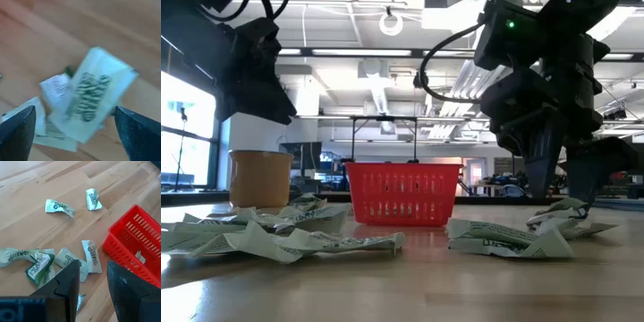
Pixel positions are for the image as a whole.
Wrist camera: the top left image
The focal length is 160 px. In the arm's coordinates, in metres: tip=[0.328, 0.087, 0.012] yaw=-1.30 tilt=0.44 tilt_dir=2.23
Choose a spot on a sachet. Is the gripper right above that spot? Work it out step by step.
Sachet: pixel (91, 102)
Where the gripper would land: (77, 111)
Error right in the image ≈ 0.007 m
Error up in the image ≈ 0.008 m
Image right, in the arm's axes = (cos(yaw), sin(yaw)) = (cos(-1.30), sin(-1.30)) = (0.267, -0.964)
Image up, in the arm's axes = (-sin(yaw), cos(yaw)) = (0.964, 0.267)
Move = error right × image right + error up × image up = 0.007 × (0.267, -0.964) + 0.008 × (0.964, 0.267) = (0.010, -0.005) m
Target = tip + move = (0.328, 0.087) + (0.010, -0.005) = (0.338, 0.082) m
Length of the move = √(0.010² + (-0.005)²) = 0.011 m
Lined up (within 0.02 m)? 0.011 < 0.02, so yes
